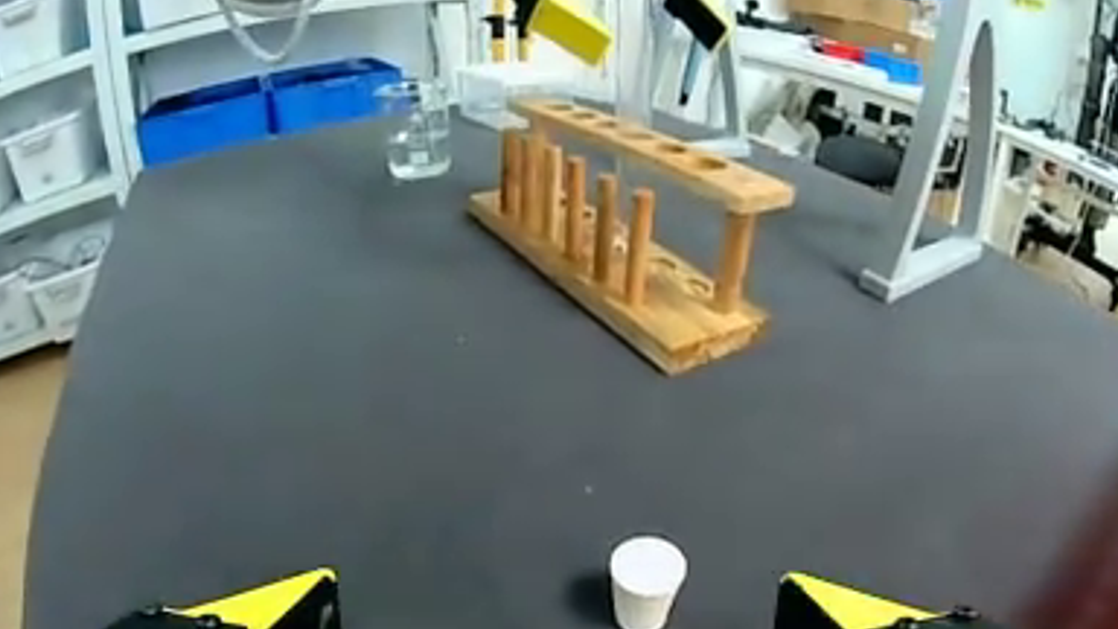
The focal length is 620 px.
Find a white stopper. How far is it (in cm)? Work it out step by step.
Pixel: (641, 580)
Endpoints: (609, 586), (682, 586)
Size in pixels = 682 - 609 = 73 px
Actual size ≈ 2.0 cm
Distance = focal length * actual size / size in pixels = 620 * 2.0 / 73 = 17.0 cm
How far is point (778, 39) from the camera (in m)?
2.046
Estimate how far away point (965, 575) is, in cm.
18.1
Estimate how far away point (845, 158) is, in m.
1.504
